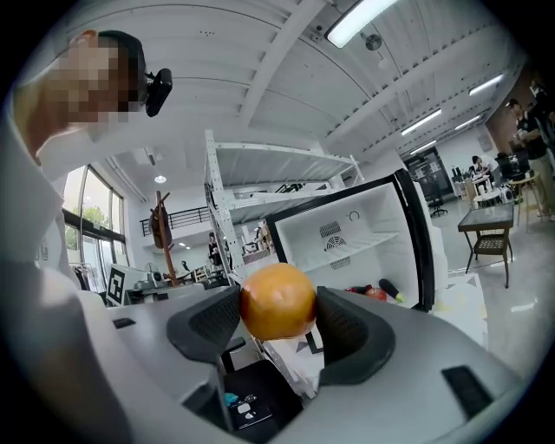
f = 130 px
Input: Find the depth of pixel x=286, y=181. Reply in plain English.
Output: It's roughly 5.6 feet from the lens.
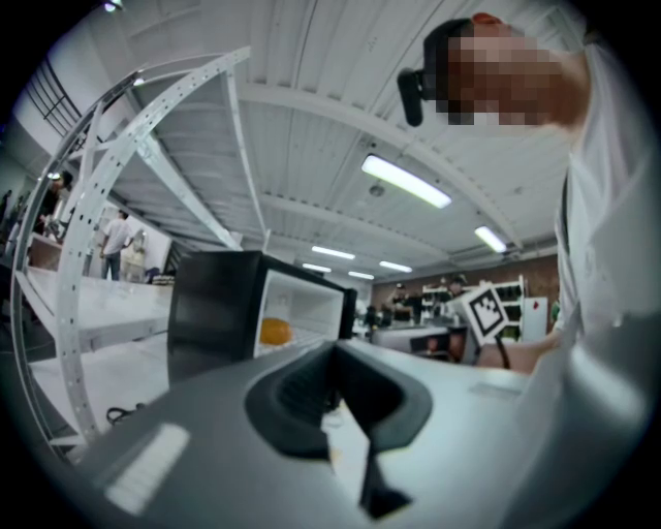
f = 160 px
Input: Find the depth of pixel x=446, y=218. Reply in plain English.
Output: It's roughly 8.1 feet from the lens.
